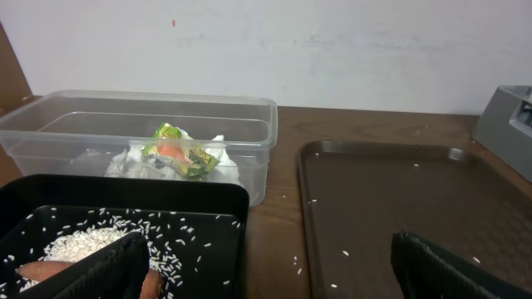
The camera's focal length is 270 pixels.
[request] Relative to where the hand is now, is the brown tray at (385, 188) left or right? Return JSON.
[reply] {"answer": "right"}
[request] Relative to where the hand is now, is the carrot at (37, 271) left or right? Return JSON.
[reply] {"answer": "left"}
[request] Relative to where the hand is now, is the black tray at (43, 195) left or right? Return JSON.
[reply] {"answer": "left"}
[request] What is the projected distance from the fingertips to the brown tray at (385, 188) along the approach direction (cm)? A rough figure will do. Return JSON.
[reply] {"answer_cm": 24}
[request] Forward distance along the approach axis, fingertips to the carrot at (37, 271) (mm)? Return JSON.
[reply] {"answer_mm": 87}
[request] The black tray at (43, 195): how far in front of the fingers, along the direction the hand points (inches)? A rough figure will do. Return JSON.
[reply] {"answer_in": 7}
